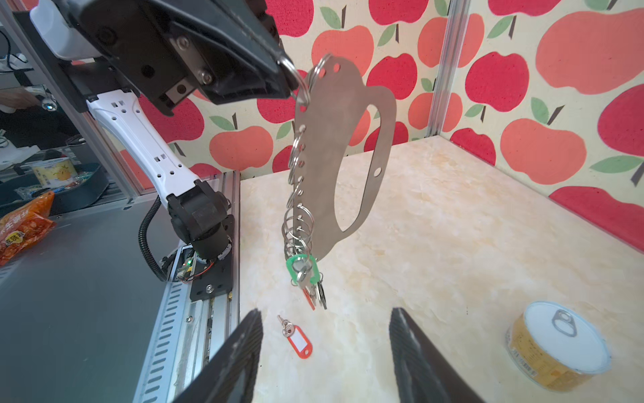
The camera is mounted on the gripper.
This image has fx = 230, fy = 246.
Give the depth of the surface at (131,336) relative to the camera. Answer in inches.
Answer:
14.1 inches
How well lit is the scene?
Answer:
Bright and evenly lit
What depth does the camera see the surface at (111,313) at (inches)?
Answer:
15.4 inches
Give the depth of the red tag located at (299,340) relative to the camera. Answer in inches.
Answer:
13.2 inches
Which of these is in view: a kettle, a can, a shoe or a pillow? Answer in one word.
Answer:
Can
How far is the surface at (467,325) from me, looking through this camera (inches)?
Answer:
13.2 inches
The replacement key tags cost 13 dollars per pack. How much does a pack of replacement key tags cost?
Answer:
A pack of replacement key tags costs 13 dollars.
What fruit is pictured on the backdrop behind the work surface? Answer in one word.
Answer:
Apple
